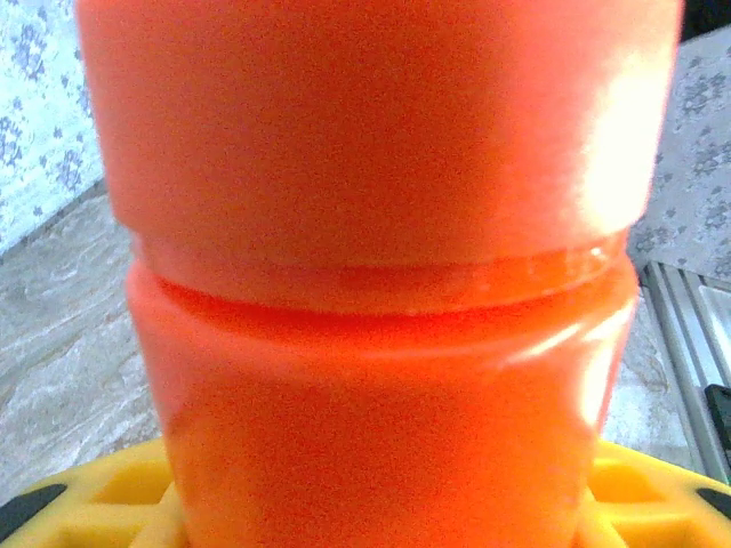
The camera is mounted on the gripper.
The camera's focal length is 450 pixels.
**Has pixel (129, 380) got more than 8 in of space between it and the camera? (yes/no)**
Yes

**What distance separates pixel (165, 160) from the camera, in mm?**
About 43 mm

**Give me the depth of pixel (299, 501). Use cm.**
About 5.0 cm

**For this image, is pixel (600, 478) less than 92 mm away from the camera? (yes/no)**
Yes

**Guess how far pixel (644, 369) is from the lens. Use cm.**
About 49.9 cm

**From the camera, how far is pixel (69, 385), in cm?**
About 36.9 cm

